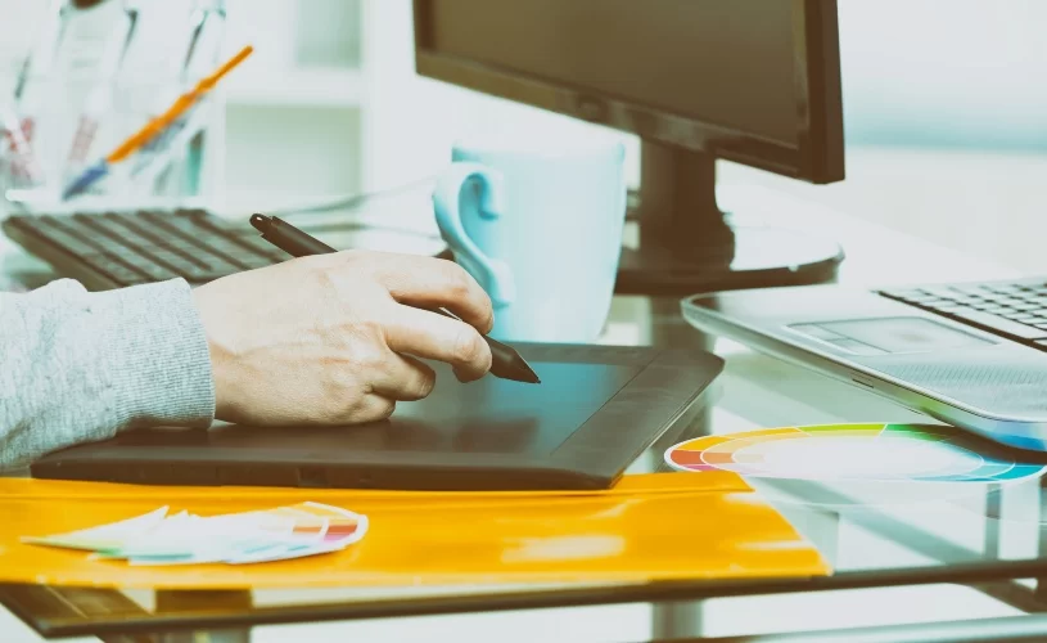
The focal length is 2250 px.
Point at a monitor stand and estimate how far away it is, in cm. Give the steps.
Location: (708, 238)
Edge pixels: (639, 210), (834, 279)
Size in pixels = sqrt((834 - 639)^2 + (279 - 210)^2) = 207 px
True size ≈ 13.7 cm
Depth = focal length * true size / size in pixels = 2250 * 13.7 / 207 = 148.9 cm
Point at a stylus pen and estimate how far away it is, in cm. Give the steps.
Location: (315, 246)
Edge pixels: (251, 215), (538, 380)
Size in pixels = sqrt((538 - 251)^2 + (380 - 215)^2) = 331 px
True size ≈ 16.6 cm
Depth = focal length * true size / size in pixels = 2250 * 16.6 / 331 = 112.8 cm
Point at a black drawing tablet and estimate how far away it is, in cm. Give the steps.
Location: (437, 431)
Edge pixels: (41, 477), (720, 369)
Size in pixels = sqrt((720 - 41)^2 + (477 - 369)^2) = 688 px
True size ≈ 30.5 cm
Depth = focal length * true size / size in pixels = 2250 * 30.5 / 688 = 99.7 cm
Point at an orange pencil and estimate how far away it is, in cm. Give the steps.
Location: (154, 125)
Edge pixels: (63, 197), (253, 48)
Size in pixels = sqrt((253 - 63)^2 + (197 - 48)^2) = 241 px
True size ≈ 17.4 cm
Depth = focal length * true size / size in pixels = 2250 * 17.4 / 241 = 162.4 cm
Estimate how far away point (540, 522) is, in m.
0.91
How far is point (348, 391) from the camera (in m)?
1.03
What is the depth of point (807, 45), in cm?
118.4
